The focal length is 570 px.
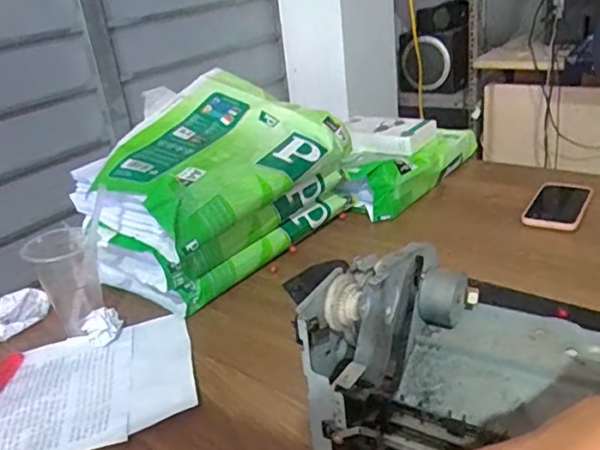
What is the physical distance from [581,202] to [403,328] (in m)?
0.553

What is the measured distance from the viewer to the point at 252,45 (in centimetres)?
194.5

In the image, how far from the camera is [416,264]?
466 millimetres

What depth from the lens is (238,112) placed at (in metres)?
0.830

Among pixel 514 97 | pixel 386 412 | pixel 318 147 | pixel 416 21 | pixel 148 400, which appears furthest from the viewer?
pixel 416 21

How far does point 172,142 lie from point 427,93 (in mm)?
1499

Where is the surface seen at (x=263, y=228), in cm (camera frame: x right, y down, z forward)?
(-5.0, 0.5, 78.2)

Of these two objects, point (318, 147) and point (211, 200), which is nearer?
point (211, 200)

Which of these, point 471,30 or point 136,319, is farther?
point 471,30

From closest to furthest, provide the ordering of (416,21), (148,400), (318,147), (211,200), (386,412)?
(386,412) < (148,400) < (211,200) < (318,147) < (416,21)

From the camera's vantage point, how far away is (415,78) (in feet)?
6.905

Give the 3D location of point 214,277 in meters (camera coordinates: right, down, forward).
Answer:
(-0.112, 0.069, 0.744)

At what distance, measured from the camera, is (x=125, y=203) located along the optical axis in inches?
26.93

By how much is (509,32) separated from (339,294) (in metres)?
2.609

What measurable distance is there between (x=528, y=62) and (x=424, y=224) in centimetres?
113.8

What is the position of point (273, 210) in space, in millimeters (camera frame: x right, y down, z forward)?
(-37, -20, 782)

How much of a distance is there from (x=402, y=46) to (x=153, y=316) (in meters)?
1.635

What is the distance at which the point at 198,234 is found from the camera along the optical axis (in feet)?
2.068

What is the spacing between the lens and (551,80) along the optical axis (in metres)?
1.709

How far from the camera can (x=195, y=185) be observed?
0.669 meters

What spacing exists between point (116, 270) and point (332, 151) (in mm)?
347

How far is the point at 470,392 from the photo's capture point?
1.523ft

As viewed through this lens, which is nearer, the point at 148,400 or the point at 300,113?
the point at 148,400
